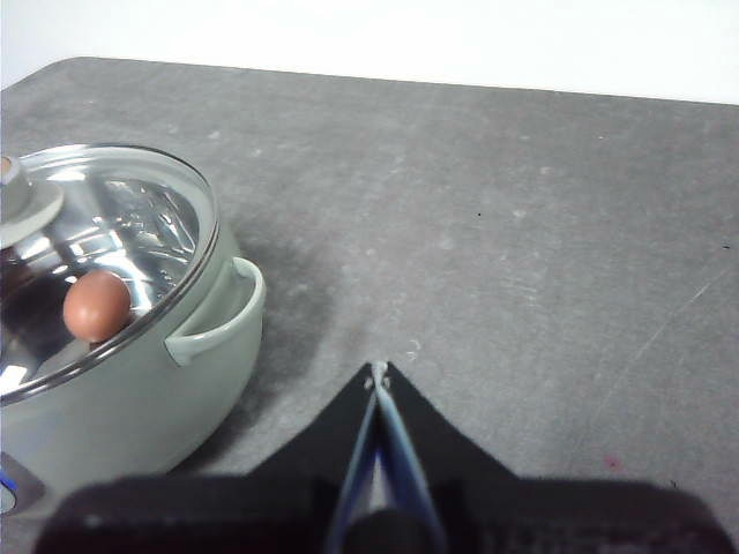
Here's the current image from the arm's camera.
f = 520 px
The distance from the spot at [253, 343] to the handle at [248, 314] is 0.078 m.
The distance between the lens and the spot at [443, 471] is 0.079 m.
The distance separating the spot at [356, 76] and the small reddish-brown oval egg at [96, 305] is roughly 0.551 m.
